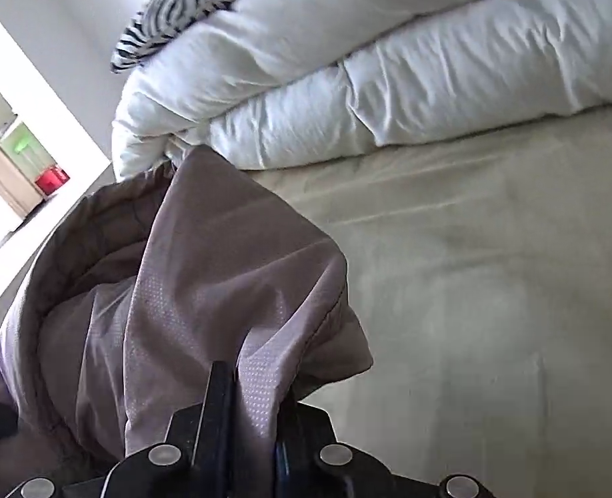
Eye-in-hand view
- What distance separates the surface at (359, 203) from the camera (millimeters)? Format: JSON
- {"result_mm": 427}
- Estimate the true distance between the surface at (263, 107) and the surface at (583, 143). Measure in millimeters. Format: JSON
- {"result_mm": 380}
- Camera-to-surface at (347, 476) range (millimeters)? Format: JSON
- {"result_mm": 69}
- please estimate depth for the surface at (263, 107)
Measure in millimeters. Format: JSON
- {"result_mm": 507}
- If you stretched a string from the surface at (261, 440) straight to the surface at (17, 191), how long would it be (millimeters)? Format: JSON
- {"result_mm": 2272}
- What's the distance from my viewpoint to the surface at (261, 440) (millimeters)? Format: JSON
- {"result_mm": 84}
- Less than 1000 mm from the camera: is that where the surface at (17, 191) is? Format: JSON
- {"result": false}
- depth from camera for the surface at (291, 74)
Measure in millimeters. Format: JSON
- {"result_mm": 463}
